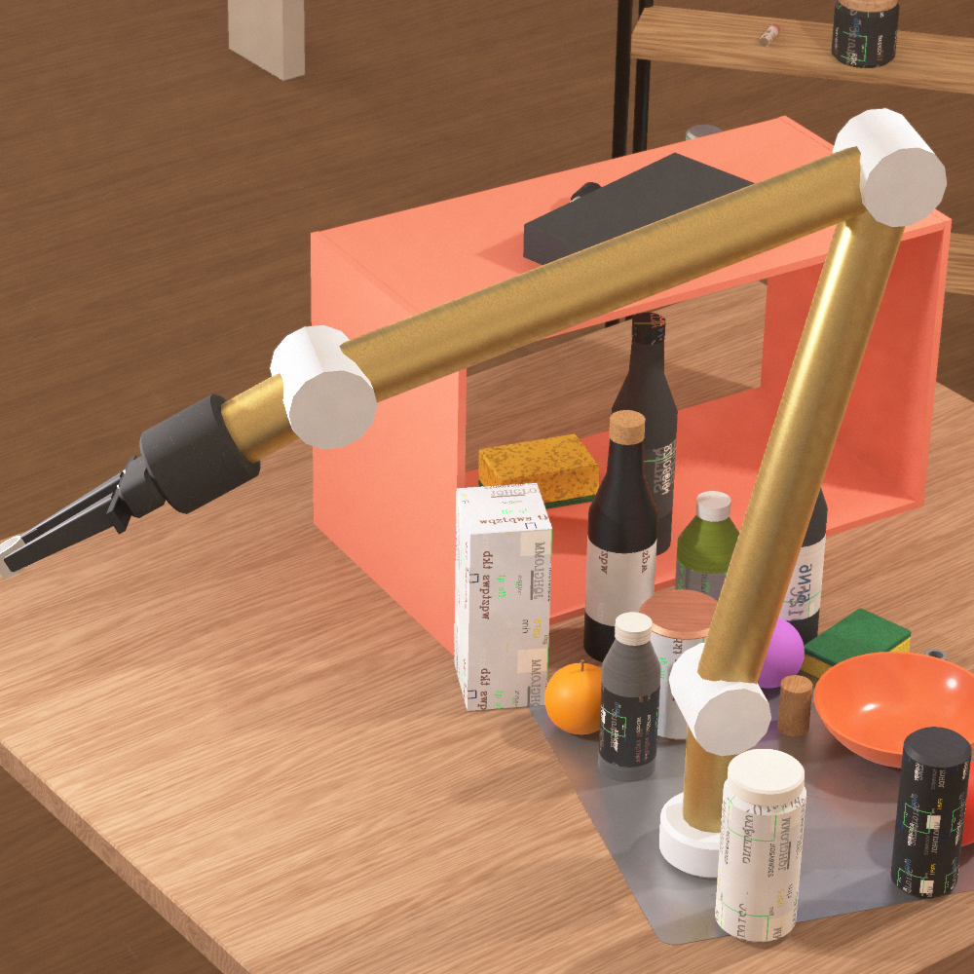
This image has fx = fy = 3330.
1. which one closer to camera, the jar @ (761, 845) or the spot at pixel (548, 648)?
the jar @ (761, 845)
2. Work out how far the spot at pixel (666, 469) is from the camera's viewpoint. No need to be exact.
3.0 meters
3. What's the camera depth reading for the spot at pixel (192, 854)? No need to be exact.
2.7 meters
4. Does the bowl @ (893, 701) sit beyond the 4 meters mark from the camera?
nope
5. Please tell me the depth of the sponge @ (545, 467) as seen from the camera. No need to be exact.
3.1 meters
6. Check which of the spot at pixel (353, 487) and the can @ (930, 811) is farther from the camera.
the spot at pixel (353, 487)
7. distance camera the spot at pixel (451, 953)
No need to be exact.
2.6 meters
